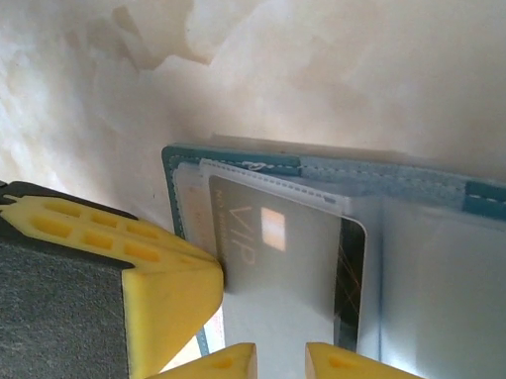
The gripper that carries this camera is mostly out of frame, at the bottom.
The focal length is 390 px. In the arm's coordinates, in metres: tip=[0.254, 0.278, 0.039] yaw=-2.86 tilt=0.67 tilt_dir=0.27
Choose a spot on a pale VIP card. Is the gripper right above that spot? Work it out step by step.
Pale VIP card: at (279, 259)
Spot straight below the gripper: (320, 323)
Error right in the image ≈ -0.015 m
Error up in the image ≈ 0.015 m
Image right, in the arm's axes = (cos(yaw), sin(yaw)) = (cos(-2.86), sin(-2.86)) = (-0.961, -0.278)
Image up, in the arm's axes = (-sin(yaw), cos(yaw)) = (0.278, -0.961)
Move = error right * image right + error up * image up = -0.015 * (-0.961, -0.278) + 0.015 * (0.278, -0.961) = (0.019, -0.010) m
Target = tip + move = (0.254, 0.278) + (0.019, -0.010) = (0.273, 0.268) m
Length of the move = sqrt(0.019^2 + (-0.010)^2) = 0.021 m
Lined up (within 0.02 m)? 0.021 >= 0.02, so no
